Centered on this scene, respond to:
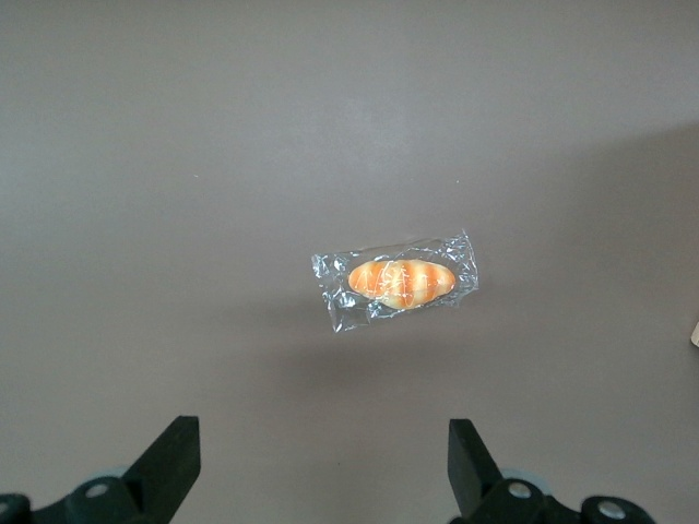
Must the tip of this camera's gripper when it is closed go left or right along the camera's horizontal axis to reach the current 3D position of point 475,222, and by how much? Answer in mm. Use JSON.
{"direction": "right", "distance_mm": 168}

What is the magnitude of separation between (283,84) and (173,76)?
0.138m

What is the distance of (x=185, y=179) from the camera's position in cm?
53.7

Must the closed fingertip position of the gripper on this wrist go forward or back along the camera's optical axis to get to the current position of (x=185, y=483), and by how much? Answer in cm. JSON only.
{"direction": "back", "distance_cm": 3.0}

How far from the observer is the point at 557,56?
1.670 ft

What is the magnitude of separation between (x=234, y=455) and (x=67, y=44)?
1.869ft

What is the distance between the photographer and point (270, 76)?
0.519 metres

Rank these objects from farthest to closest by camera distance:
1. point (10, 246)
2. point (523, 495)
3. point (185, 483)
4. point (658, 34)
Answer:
point (10, 246), point (658, 34), point (185, 483), point (523, 495)

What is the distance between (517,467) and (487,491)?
54.3 cm

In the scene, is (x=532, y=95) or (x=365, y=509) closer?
(x=532, y=95)

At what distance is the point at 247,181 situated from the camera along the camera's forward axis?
53.5cm

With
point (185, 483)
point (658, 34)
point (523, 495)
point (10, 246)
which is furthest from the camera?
point (10, 246)

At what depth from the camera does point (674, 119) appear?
51.5 cm

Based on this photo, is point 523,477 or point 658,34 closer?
point 658,34

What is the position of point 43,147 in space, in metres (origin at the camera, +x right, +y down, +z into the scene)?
(-0.394, -0.153, 0.536)

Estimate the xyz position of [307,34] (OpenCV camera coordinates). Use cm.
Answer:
(-5.5, -28.4, 51.2)

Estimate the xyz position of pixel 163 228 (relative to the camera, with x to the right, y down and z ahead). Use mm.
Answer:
(-244, -51, 545)

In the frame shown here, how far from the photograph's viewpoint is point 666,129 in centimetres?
51.7

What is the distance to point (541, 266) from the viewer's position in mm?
540

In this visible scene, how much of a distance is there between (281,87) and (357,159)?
0.129 m

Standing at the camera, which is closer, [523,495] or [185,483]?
[523,495]

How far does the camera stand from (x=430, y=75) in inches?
20.29

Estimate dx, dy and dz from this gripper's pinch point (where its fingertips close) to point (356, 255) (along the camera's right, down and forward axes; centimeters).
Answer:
(1.7, -6.7, 37.5)

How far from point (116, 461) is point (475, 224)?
585mm

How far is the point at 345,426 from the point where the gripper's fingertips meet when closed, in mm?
437

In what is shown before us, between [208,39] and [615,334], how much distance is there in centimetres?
63.7

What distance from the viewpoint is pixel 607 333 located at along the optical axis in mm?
549
